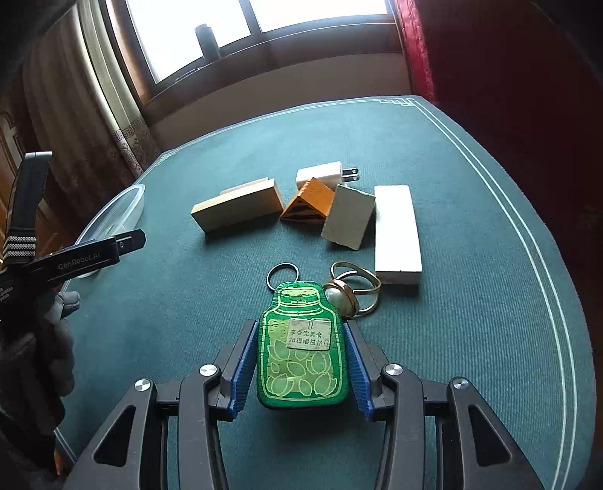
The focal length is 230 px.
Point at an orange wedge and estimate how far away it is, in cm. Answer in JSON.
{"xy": [307, 205], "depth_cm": 18.0}
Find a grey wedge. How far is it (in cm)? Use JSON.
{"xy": [349, 221], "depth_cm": 16.2}
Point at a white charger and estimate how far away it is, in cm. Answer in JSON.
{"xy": [320, 173], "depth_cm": 20.1}
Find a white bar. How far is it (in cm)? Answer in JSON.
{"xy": [396, 232], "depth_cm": 14.7}
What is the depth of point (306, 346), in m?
0.10
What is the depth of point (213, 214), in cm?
21.3
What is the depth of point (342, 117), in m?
0.36
